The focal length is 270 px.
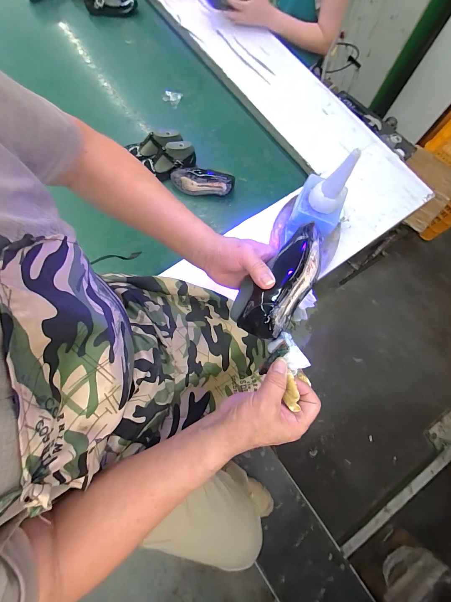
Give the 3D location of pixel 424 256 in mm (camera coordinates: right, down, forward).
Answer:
(1202, -267, 1610)

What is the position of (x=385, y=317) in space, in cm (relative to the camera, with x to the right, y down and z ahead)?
(89.4, 9.2, 148.5)

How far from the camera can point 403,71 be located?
132.8 centimetres

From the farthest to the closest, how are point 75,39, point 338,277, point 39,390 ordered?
1. point 338,277
2. point 75,39
3. point 39,390

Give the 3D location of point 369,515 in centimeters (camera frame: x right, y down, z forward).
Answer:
(61.5, 91.2, 113.6)

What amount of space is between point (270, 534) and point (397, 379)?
97.0 cm

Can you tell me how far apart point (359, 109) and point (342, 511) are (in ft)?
5.407

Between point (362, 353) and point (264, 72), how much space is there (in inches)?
52.17

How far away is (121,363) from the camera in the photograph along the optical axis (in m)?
0.307

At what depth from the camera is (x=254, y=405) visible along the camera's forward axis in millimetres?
293

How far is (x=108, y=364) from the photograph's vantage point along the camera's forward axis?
11.26 inches

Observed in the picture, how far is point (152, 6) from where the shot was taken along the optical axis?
1.015m

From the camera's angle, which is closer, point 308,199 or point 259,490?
point 308,199

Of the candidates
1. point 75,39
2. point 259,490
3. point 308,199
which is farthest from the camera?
point 75,39

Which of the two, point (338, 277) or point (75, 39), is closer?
point (75, 39)

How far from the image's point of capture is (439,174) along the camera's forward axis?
106.2cm

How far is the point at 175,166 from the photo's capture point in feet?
2.551

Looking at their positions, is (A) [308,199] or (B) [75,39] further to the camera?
(B) [75,39]

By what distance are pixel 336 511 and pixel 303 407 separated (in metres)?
1.199

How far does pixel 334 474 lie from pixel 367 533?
233 mm

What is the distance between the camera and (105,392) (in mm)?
287

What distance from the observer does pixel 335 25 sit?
949 millimetres

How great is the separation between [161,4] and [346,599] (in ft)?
7.156
